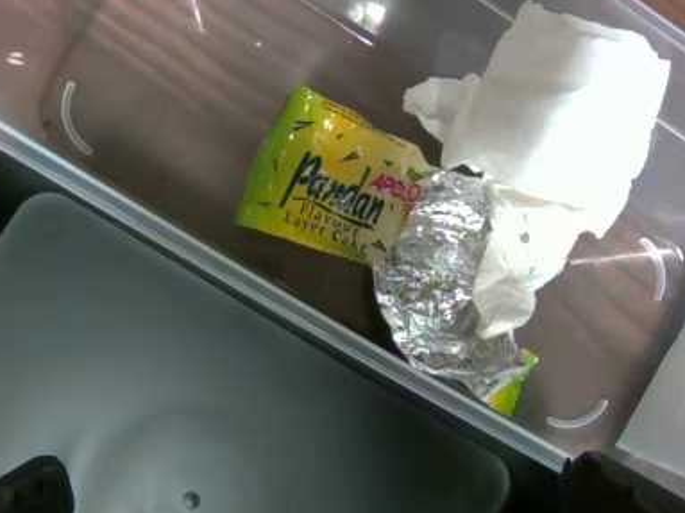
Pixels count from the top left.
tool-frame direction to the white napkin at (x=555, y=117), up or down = up
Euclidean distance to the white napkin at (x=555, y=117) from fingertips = 15.7 centimetres
